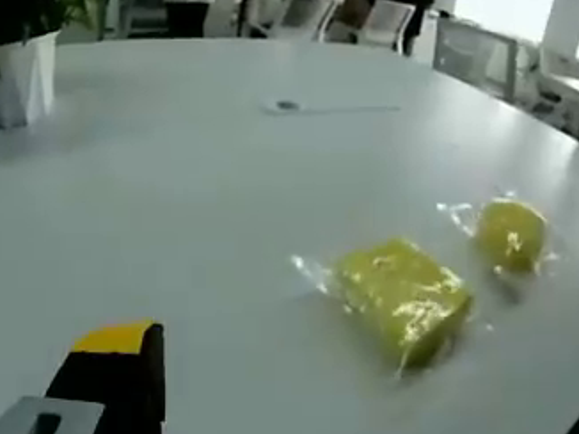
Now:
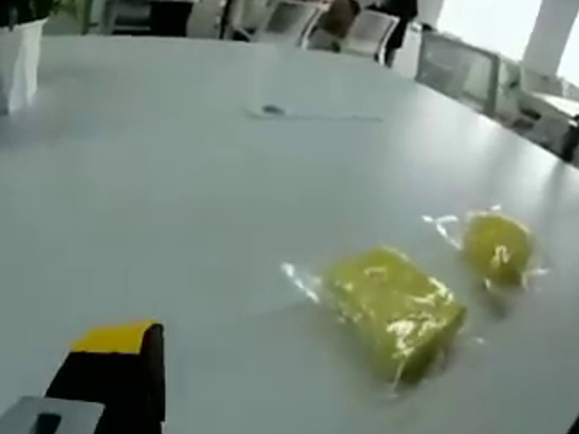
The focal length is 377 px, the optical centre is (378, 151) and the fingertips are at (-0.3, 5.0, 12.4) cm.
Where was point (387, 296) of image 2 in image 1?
[395, 285]
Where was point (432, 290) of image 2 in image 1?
[441, 279]
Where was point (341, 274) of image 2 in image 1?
[350, 265]
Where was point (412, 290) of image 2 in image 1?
[421, 279]
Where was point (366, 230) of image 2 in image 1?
[381, 220]
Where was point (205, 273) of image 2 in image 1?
[217, 268]
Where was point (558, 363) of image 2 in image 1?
[567, 351]
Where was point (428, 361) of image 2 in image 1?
[434, 350]
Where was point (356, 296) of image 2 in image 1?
[363, 286]
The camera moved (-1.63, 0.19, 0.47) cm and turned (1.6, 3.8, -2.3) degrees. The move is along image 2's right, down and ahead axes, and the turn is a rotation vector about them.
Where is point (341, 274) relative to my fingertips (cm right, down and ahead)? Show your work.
In image 1: (350, 265)
Lens distortion: small
With the camera's turn undone = (350, 265) rotated by (-1.6, -3.8, 2.3) degrees = (319, 276)
Parallax in x = 319 - 341 = -22 px
Pixels from centre = 319 - 378 = -59 px
Depth = (focal length * move right - pixels from centre * move ahead) / parallax = (377 * (-1.63) - (-59) * 0.47) / (-22) = (-614.51 - (-27.73)) / (-22) = -586.78 / (-22) = 26.7 cm
Right of the camera ~ -2.7 cm
Down from the camera ~ 9.1 cm
Offset = (right, down, depth) - fingertips = (-2.7, 9.1, 26.7) - (-0.3, 5.0, 12.4) = (-2.4, 4.1, 14.3) cm
Would closing now pinch that exact spot? no
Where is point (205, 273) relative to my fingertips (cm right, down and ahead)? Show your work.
In image 1: (217, 268)
Lens distortion: too large to triangulate
Estimated depth ~ 26.0 cm
Right of the camera ~ -13.5 cm
Down from the camera ~ 9.4 cm
Offset = (right, down, depth) - fingertips = (-13.5, 9.4, 26.0) - (-0.3, 5.0, 12.4) = (-13.2, 4.4, 13.6) cm
Would closing now pinch that exact spot? no
